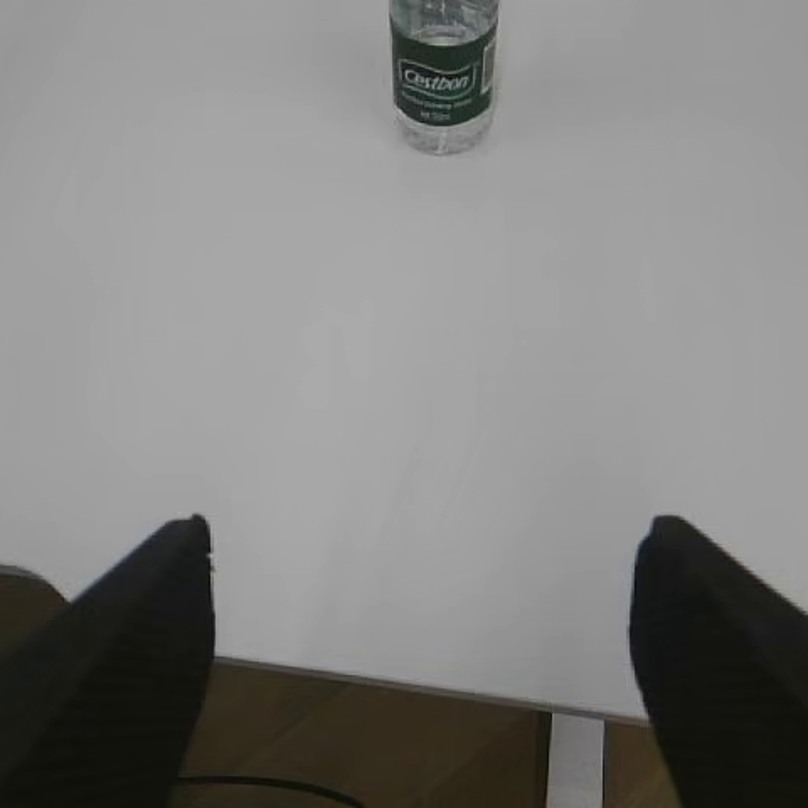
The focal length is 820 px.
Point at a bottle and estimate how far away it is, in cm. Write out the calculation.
Pixel: (441, 76)
Opposite edges: (391, 77), (495, 77)
Apparent span = 495 - 391 = 104 px
True span ≈ 5.7 cm
Depth = focal length * true span / apparent span = 820 * 5.7 / 104 = 44.9 cm
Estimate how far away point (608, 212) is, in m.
0.459
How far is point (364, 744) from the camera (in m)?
1.045
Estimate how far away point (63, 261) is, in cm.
44.8
